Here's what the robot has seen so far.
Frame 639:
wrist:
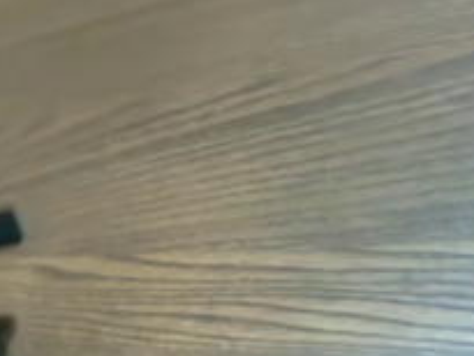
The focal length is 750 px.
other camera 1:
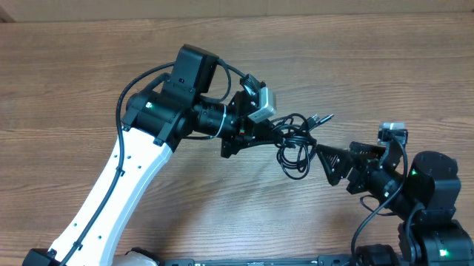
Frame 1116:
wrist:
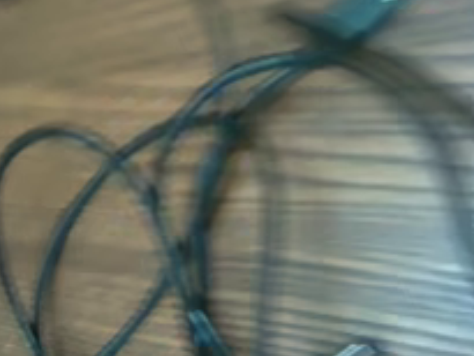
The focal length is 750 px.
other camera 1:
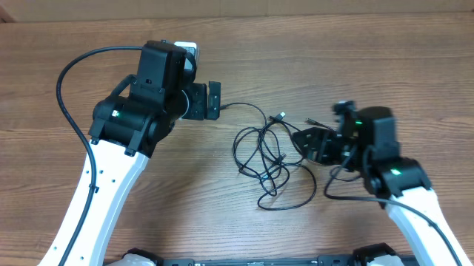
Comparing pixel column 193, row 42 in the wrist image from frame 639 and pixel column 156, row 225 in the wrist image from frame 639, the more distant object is pixel column 193, row 42 in the wrist image from frame 639.
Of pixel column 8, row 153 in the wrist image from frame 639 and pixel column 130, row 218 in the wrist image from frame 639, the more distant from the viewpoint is pixel column 8, row 153 in the wrist image from frame 639.
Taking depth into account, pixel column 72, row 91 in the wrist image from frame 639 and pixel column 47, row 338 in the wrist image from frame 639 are 0.20 m apart.
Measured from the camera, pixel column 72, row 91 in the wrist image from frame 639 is 0.57 m away.
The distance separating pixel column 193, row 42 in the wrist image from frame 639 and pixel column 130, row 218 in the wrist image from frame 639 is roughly 0.14 m.
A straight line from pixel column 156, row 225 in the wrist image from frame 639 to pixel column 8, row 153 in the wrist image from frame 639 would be 0.17 m long.
